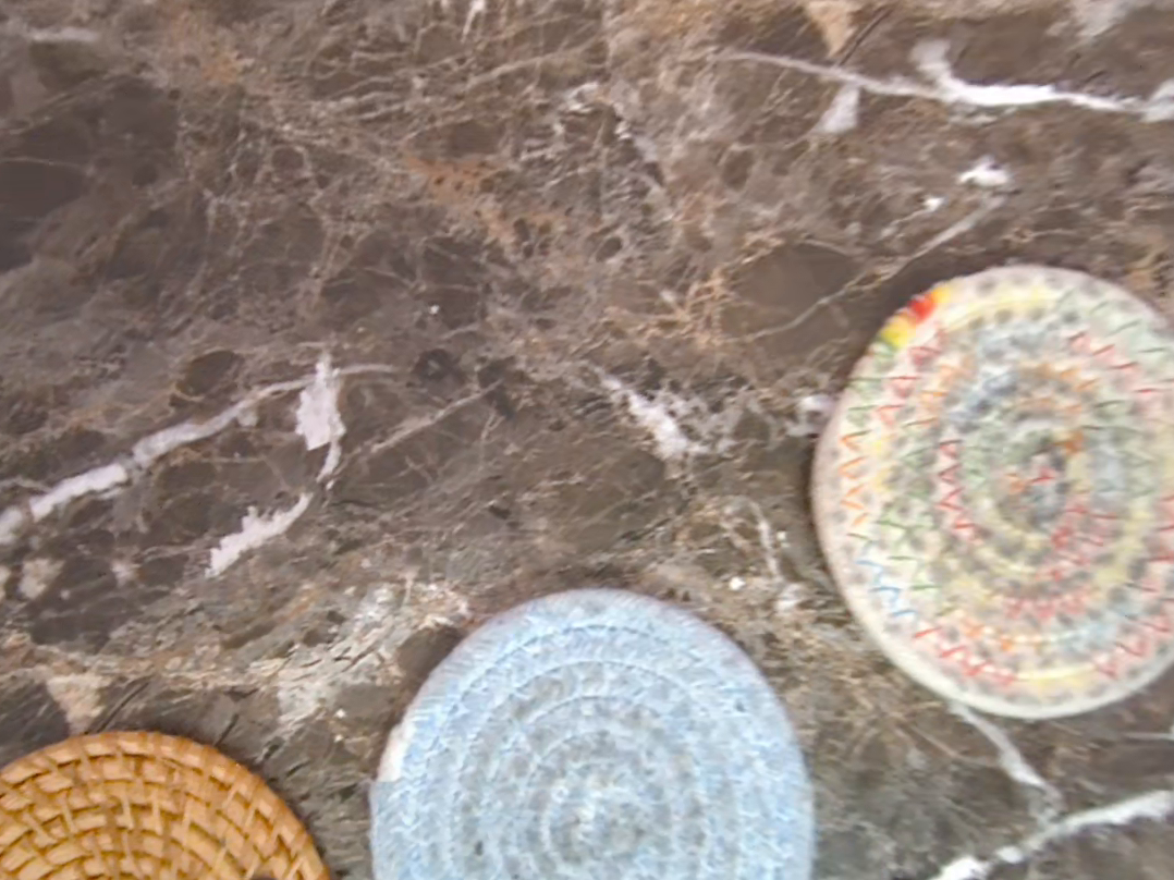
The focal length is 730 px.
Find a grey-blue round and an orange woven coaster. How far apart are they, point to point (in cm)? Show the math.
Grey-blue round: pixel (591, 795), depth ≈ 17.3 cm
Orange woven coaster: pixel (75, 868), depth ≈ 16.8 cm
Difference across the image ≈ 11.9 cm
Depth difference = 17.3 − 16.8 = 0.5 cm
Straight-line distance = √(difference across the image² + depth difference²) = √(11.9² + 0.5²) = 11.9 cm
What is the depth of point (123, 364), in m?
0.18
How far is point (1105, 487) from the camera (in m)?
0.18
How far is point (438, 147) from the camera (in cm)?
19.0
